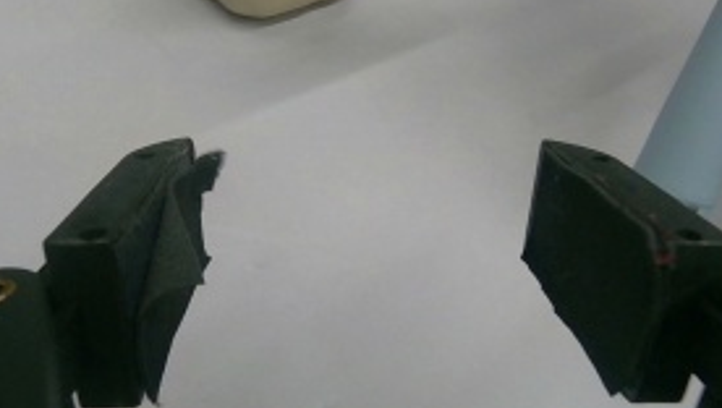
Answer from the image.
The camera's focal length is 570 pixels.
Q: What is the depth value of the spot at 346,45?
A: 0.287 m
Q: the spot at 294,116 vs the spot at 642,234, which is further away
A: The spot at 294,116
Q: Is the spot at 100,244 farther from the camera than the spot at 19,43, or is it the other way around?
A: The spot at 19,43
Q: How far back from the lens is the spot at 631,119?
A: 0.290 m
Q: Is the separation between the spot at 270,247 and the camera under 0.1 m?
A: No
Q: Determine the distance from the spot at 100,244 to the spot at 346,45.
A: 0.234 m
